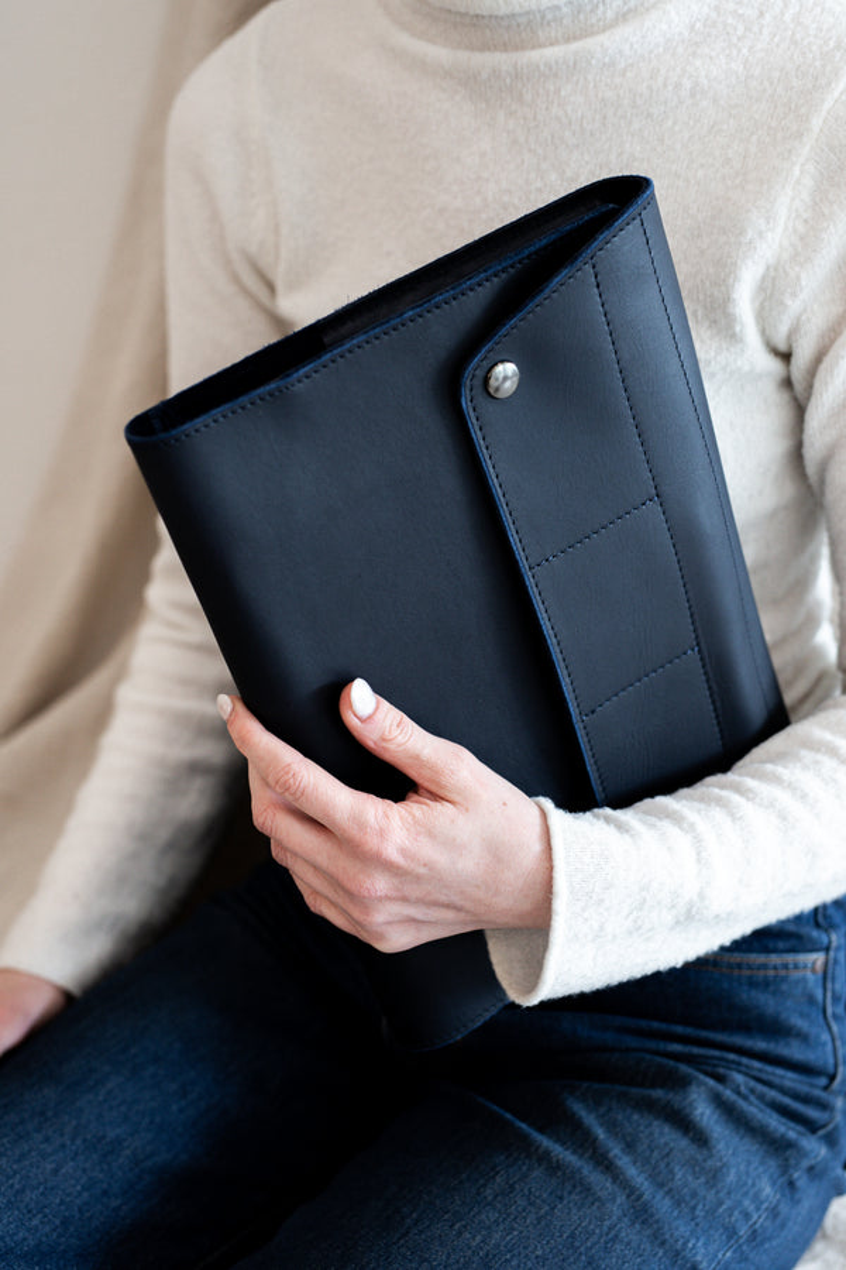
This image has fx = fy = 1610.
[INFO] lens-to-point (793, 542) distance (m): 0.806
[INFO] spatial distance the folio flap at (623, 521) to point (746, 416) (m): 0.118
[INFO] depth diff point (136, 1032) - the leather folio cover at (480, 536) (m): 0.156
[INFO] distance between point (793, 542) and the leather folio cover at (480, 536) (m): 0.214
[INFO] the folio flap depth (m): 0.683
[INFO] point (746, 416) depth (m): 0.762
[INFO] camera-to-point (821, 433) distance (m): 0.732
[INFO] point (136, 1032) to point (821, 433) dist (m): 0.449
